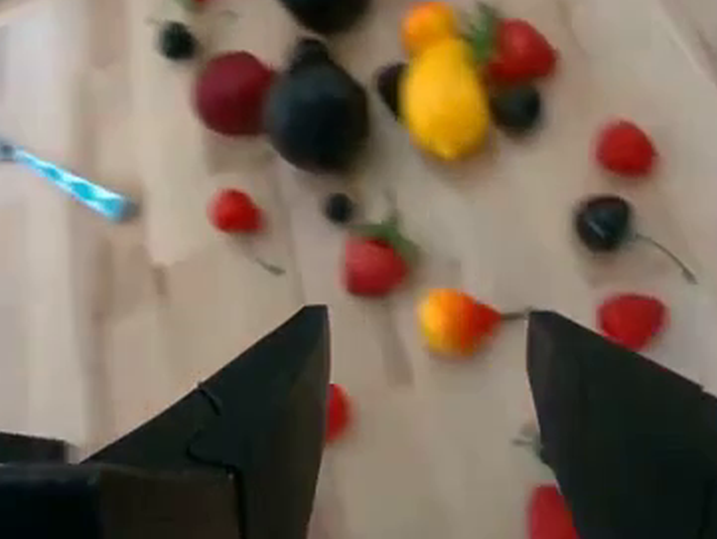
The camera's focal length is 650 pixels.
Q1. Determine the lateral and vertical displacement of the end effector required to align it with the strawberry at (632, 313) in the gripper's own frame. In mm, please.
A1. Right 93 mm and down 65 mm.

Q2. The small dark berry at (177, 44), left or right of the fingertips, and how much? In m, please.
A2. Left 0.136 m.

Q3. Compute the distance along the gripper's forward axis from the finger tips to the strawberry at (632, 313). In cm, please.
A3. 13.0 cm.

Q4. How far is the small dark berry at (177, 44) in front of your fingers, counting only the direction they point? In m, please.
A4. 0.332 m.

